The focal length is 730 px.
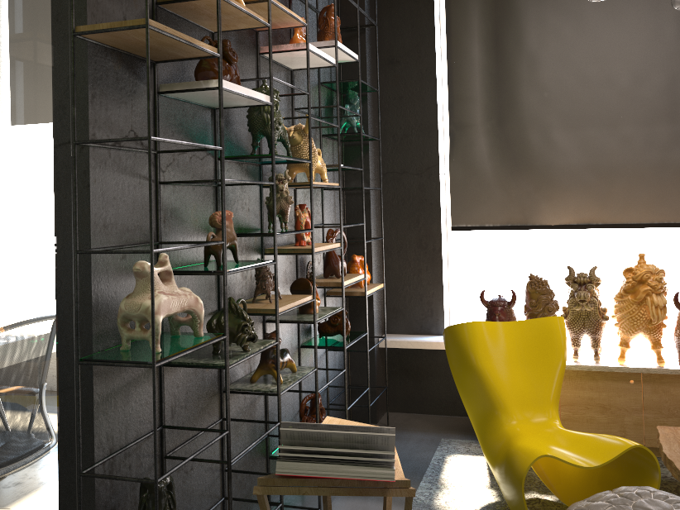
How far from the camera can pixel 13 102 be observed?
2.05m

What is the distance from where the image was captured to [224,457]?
3.24 metres

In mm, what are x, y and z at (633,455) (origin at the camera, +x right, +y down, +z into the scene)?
(1328, 900, 3464)

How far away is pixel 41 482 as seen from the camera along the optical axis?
2.22m

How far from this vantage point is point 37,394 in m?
2.18

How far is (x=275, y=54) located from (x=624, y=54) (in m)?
2.51

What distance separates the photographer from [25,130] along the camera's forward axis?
2095 millimetres

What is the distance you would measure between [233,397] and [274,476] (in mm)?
861

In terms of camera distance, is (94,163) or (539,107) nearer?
(94,163)

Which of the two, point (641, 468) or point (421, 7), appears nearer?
point (641, 468)

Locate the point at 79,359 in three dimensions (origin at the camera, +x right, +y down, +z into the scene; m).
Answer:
(-0.80, 0.32, 2.25)

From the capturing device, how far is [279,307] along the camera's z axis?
3.20m

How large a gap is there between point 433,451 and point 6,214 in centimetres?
323

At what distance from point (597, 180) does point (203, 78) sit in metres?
3.11

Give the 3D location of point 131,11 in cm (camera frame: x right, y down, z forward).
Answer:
(-74, -86, 250)

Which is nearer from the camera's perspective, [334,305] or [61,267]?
[61,267]

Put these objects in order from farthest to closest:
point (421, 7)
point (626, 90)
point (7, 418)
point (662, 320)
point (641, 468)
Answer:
1. point (421, 7)
2. point (626, 90)
3. point (662, 320)
4. point (641, 468)
5. point (7, 418)

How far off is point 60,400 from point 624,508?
6.67 feet

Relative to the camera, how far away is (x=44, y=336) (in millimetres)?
2205

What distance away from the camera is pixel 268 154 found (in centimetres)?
310

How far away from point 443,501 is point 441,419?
1428mm

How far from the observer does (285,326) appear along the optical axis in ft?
13.1

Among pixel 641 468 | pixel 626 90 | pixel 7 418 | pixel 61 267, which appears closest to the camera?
pixel 7 418
